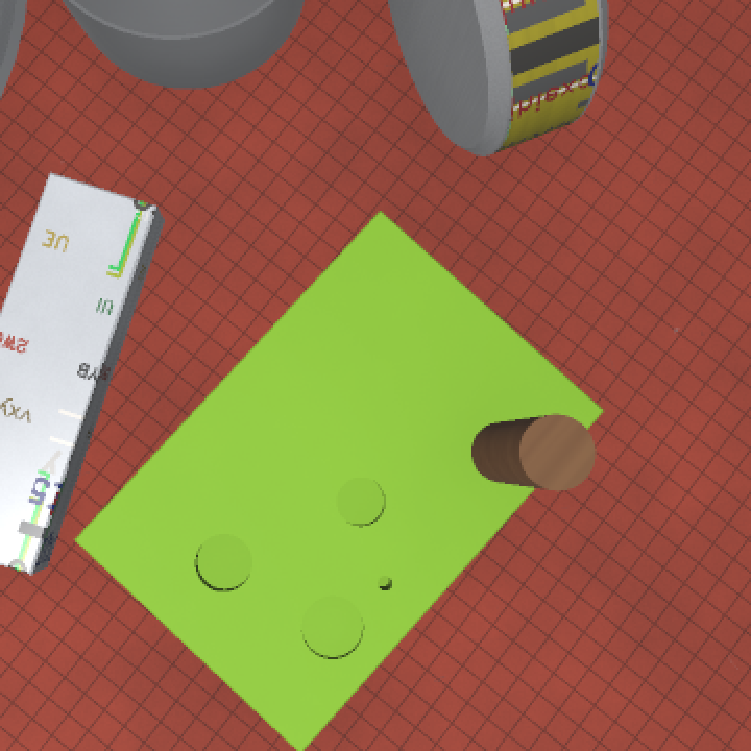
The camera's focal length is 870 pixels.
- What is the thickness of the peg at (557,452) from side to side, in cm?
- 1.9 cm
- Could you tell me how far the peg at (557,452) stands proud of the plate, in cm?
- 5.6 cm
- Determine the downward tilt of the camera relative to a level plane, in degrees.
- 82 deg
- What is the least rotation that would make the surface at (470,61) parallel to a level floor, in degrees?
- 90 deg
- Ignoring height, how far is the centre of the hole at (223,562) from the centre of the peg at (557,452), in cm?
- 9.1 cm
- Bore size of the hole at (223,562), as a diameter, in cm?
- 1.7 cm
